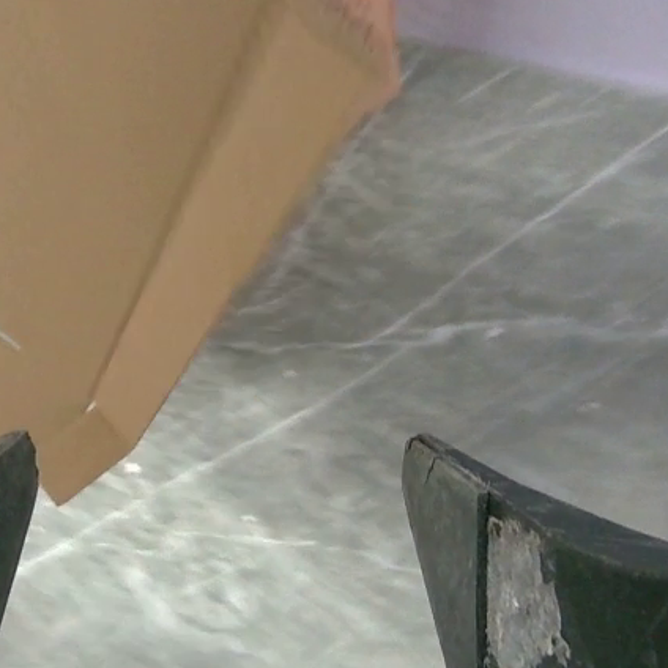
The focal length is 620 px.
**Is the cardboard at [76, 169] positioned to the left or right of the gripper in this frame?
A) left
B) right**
A) left

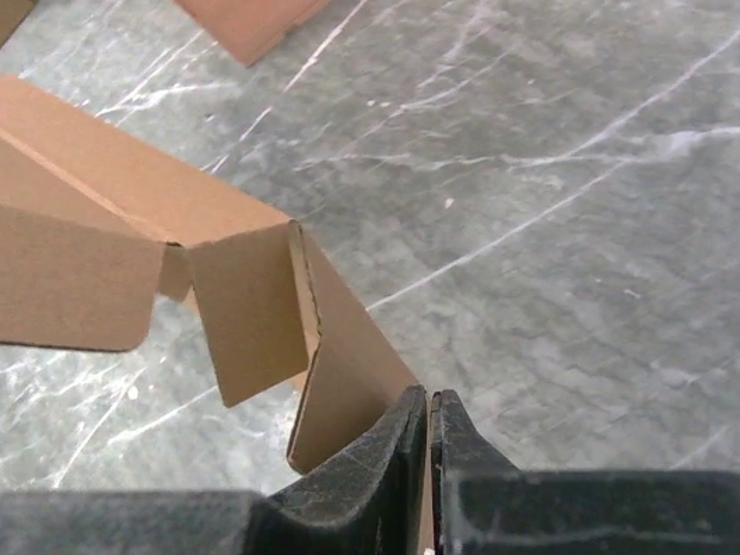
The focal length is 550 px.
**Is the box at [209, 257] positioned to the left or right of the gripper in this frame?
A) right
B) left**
B) left

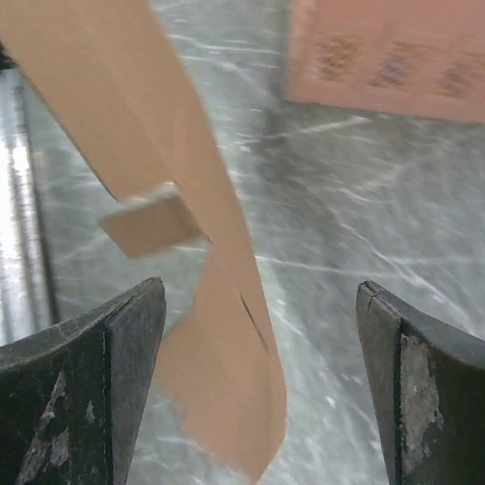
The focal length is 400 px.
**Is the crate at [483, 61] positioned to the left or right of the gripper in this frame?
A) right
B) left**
A) right

